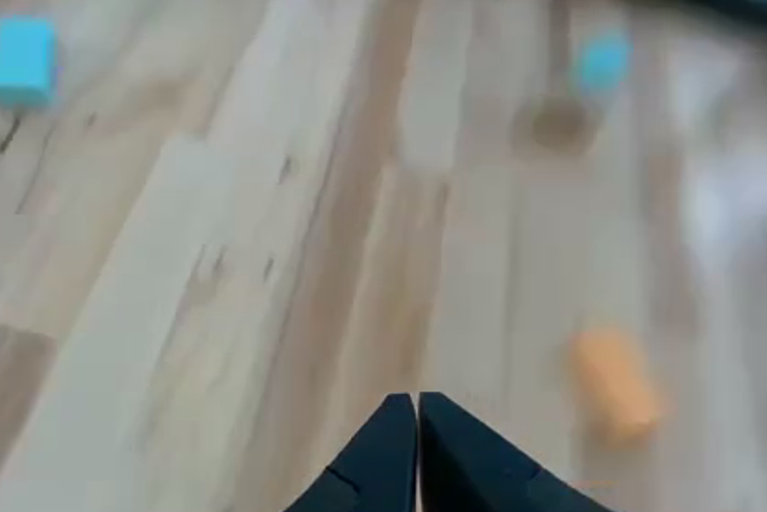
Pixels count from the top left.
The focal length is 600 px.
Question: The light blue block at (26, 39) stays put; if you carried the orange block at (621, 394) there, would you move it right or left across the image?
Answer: left

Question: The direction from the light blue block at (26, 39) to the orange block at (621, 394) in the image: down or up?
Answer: down

